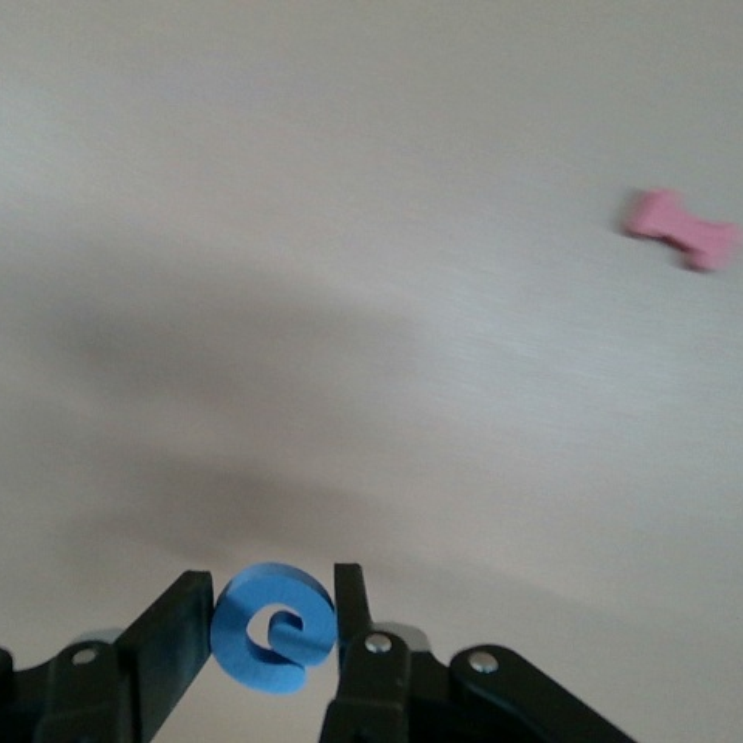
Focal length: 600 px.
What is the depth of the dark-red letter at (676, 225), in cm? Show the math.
True span: about 3.5 cm
Edge pixels: (638, 205), (729, 254)
Span in pixels = sqrt((729 - 638)^2 + (254 - 205)^2) = 103 px
Depth = focal length * true span / span in pixels = 600 * 3.5 / 103 = 20.4 cm
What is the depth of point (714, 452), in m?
0.208
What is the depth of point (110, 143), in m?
0.212
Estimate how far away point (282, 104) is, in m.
0.207
